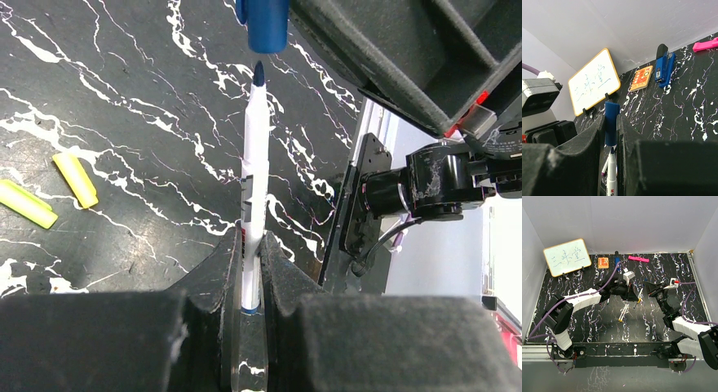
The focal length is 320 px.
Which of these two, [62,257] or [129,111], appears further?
[129,111]

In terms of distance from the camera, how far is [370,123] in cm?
50.7

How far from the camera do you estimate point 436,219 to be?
1.202 feet

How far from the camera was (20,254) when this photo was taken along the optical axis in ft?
0.67

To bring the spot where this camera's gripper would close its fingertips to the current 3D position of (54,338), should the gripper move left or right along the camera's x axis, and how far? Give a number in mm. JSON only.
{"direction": "left", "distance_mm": 18}

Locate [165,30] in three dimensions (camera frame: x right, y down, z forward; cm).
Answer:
(-8.5, -15.8, 29.9)

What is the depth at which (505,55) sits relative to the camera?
10.0 centimetres

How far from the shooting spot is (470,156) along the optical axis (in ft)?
1.11

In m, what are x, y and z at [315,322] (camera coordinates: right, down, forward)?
(0.007, 0.014, 0.035)

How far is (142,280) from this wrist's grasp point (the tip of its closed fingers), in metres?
0.14

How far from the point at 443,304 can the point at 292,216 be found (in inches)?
13.08

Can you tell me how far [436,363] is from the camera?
0.098 feet

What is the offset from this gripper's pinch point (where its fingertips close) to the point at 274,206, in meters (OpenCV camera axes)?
(0.023, -0.010, 0.201)

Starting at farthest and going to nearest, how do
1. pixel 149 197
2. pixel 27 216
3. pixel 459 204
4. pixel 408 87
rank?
pixel 459 204, pixel 149 197, pixel 27 216, pixel 408 87

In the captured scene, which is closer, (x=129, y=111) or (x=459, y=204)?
(x=129, y=111)

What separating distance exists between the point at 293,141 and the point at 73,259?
0.863ft

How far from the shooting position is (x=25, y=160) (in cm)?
21.4

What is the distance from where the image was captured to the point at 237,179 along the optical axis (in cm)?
32.4

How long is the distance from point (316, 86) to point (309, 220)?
0.19 m

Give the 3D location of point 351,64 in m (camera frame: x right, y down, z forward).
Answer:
(0.035, -0.048, 0.115)

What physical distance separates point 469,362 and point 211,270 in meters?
0.07

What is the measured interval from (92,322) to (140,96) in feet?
0.90

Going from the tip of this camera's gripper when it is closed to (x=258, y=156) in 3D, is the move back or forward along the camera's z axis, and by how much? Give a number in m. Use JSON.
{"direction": "back", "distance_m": 0.038}

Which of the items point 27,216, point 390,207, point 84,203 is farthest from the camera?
point 390,207

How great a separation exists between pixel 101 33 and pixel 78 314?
11.54 inches

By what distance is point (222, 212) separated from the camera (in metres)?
0.31

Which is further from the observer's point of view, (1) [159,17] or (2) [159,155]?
(1) [159,17]
